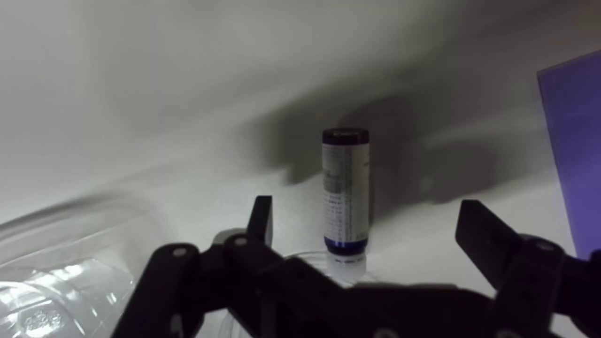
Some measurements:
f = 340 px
Depth estimate for the small white-labelled cylindrical bottle, please. (in meters)
0.18 m.
For a 0.05 m opening, is the small white-labelled cylindrical bottle narrow enough? Return a boolean.
True
What does the small white-labelled cylindrical bottle measure lengthwise, in meters?
0.07 m.
